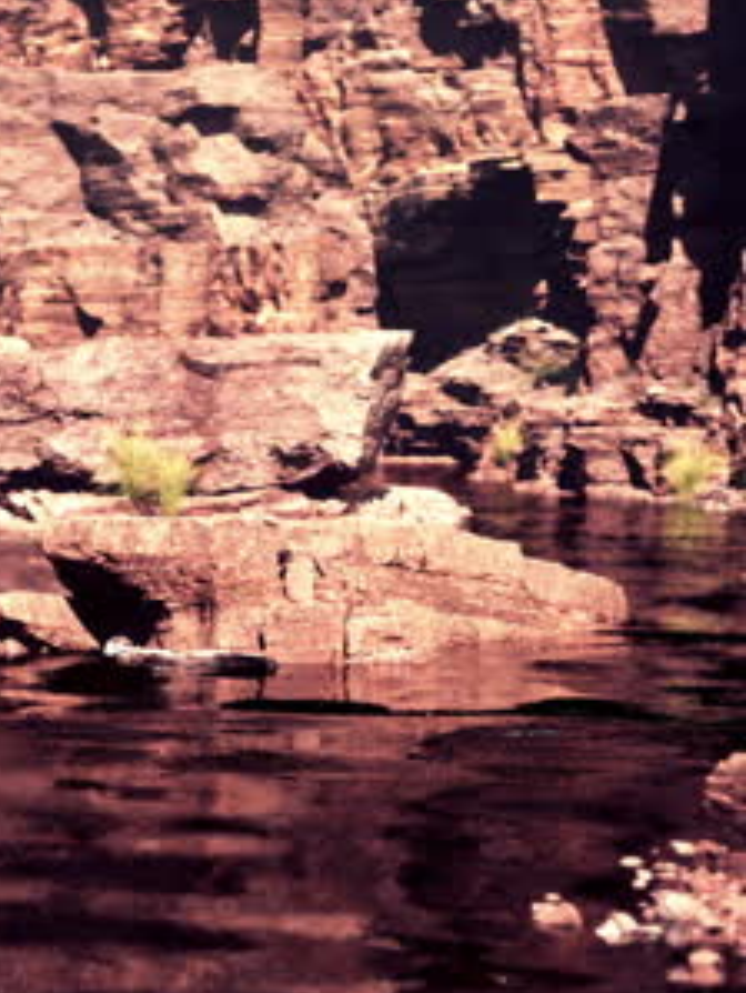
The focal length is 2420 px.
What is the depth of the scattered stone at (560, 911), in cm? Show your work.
Opposite edges: (529, 913), (582, 913)
Physical size ≈ 40.7 cm
Apparent size = 582 − 529 = 53 px
Distance = focal length × physical size ÷ apparent size = 2420 × 40.7 ÷ 53 = 1858.4 cm
